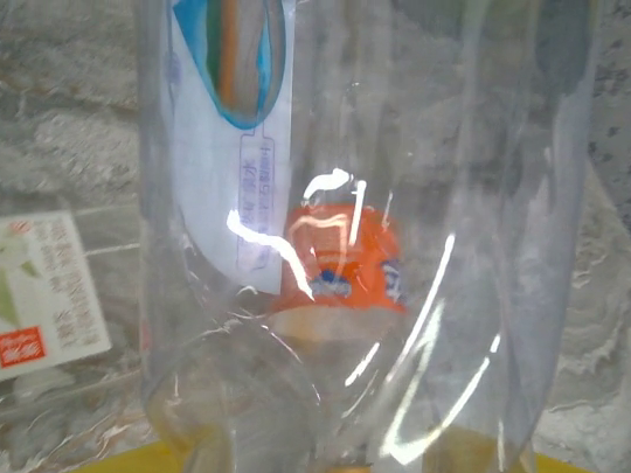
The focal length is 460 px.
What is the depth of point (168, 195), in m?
0.254
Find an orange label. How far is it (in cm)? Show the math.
Position in the image: (16, 347)
Endpoints: (16, 331), (23, 362)
Apparent span = sqrt((23 - 16)**2 + (362 - 331)**2) = 32 px
Actual span ~ 1.0 cm
Distance from the camera = focal length * actual span / apparent span = 460 * 1.0 / 32 = 14.4 cm
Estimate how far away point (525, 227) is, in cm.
43.2
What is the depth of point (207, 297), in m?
0.245
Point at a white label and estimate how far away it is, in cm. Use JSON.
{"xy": [19, 303], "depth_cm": 14.9}
